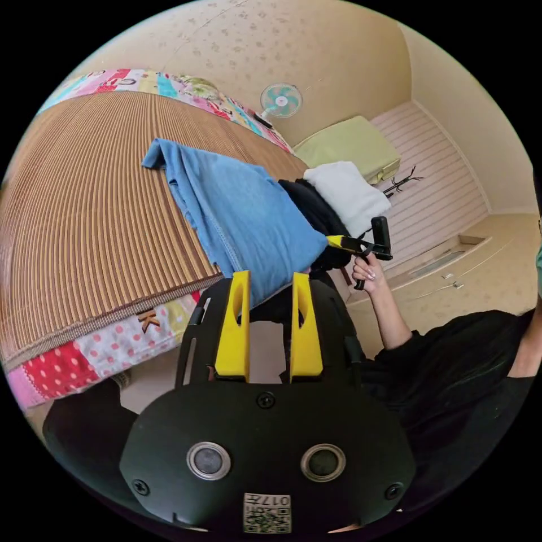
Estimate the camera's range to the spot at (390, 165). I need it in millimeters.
roughly 1355 millimeters
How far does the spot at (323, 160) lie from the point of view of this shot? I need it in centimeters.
roughly 162 centimeters
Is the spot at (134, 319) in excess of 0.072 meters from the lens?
yes
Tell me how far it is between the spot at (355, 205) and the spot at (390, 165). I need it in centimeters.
roughly 171 centimeters
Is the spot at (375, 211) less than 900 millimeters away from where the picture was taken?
yes
